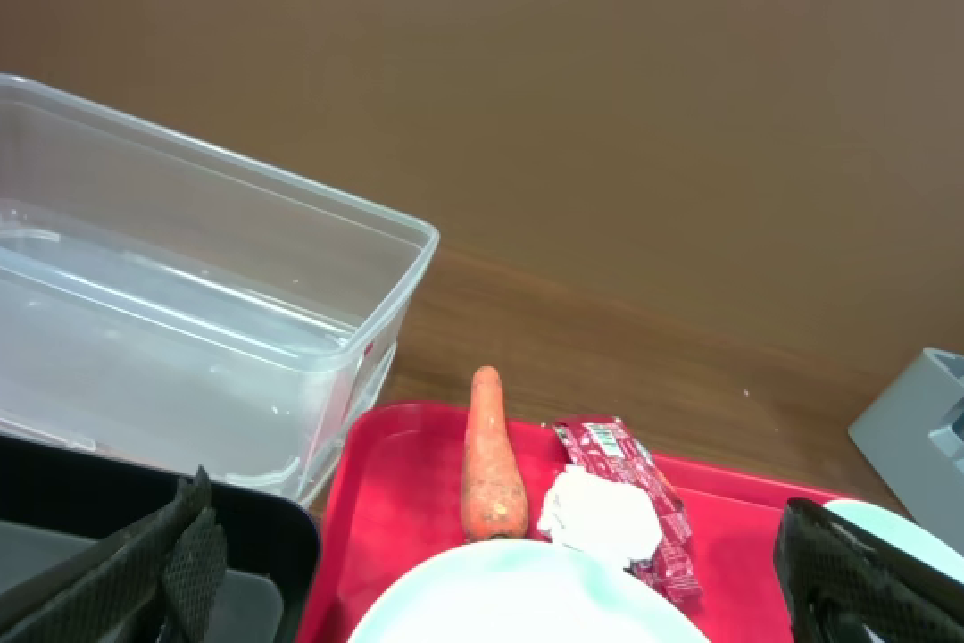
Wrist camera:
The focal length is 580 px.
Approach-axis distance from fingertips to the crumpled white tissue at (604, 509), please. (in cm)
15.0 centimetres
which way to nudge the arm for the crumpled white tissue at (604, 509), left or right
Right
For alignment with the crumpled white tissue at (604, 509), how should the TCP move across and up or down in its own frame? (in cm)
Right by 5.3 centimetres, then down by 14.1 centimetres
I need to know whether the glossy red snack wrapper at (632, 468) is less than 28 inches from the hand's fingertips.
Yes
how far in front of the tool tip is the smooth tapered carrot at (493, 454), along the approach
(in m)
0.178 metres
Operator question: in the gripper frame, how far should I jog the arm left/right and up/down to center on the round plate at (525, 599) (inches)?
Right by 0.5 inches, then down by 6.4 inches
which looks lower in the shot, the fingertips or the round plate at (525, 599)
The round plate at (525, 599)
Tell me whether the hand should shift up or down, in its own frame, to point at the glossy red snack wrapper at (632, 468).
Down
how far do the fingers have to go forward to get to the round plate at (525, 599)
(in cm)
11.5 centimetres
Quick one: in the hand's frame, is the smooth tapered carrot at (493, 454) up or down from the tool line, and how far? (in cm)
Down by 12.8 centimetres
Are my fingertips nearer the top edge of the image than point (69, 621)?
Yes
